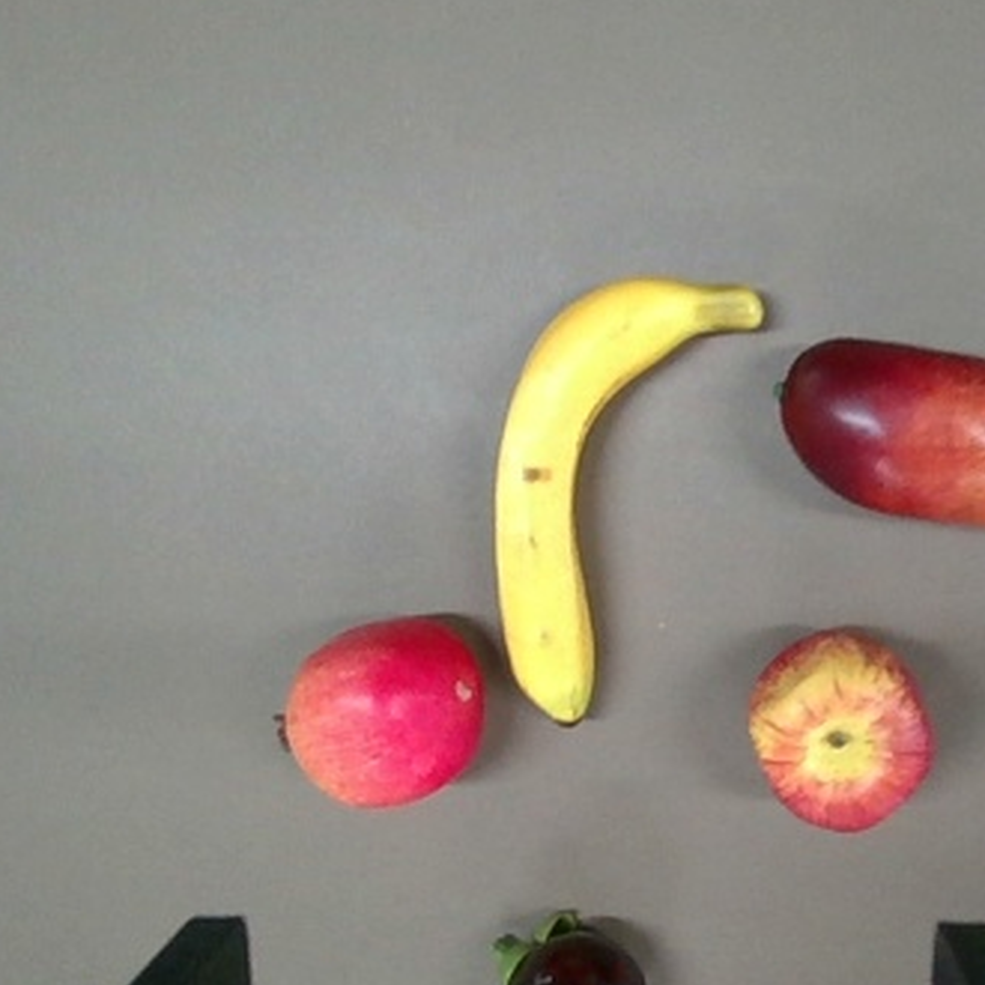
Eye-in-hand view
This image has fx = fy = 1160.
Of the two ends of the x-interval covering the streaked apple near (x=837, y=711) and the banana, which, right or left, is set by the banana?
Left.
Once the image is turned upside down by a half-turn rotation, is the streaked apple on the left or right of the plain red fruit near (x=386, y=711)?
Left.
Which sideways nudge to the plain red fruit near (x=386, y=711) is the risky one with the banana nearby, right or left from the camera's view?
Right.
